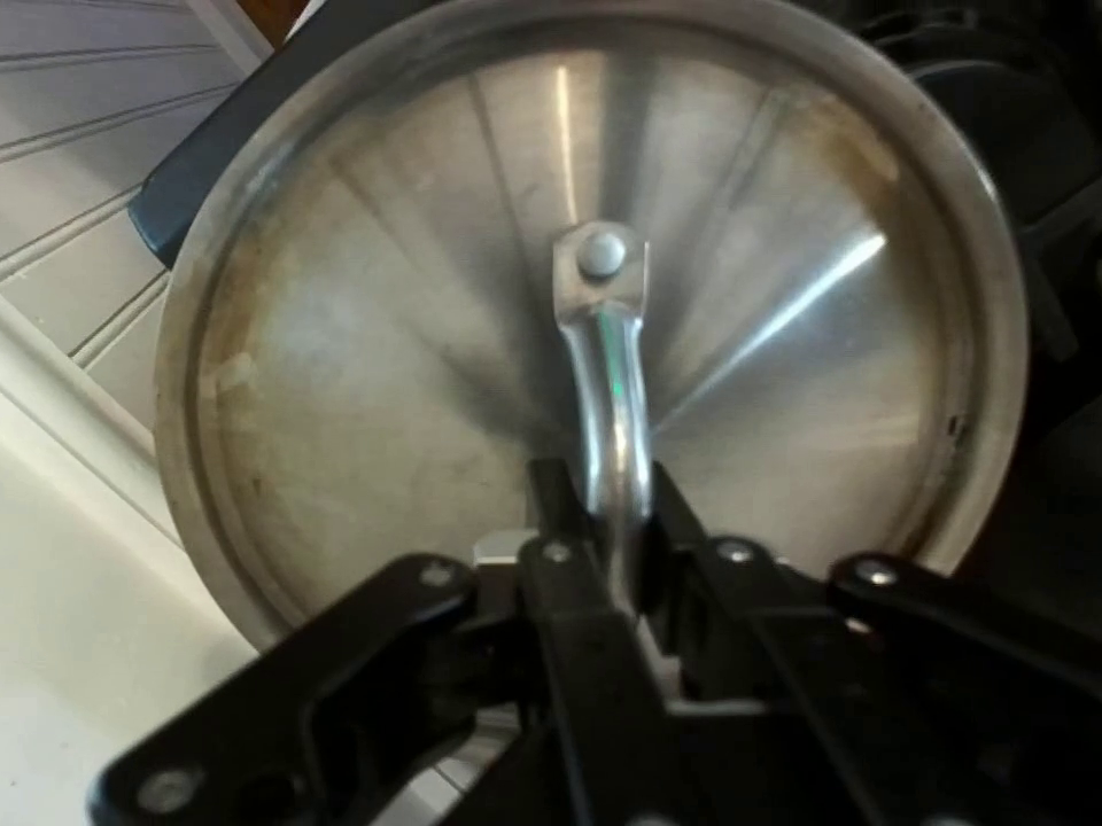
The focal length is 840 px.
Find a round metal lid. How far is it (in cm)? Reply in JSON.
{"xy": [703, 122], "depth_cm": 16.4}
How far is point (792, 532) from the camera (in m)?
0.20
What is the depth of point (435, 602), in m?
0.11
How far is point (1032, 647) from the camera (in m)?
0.10
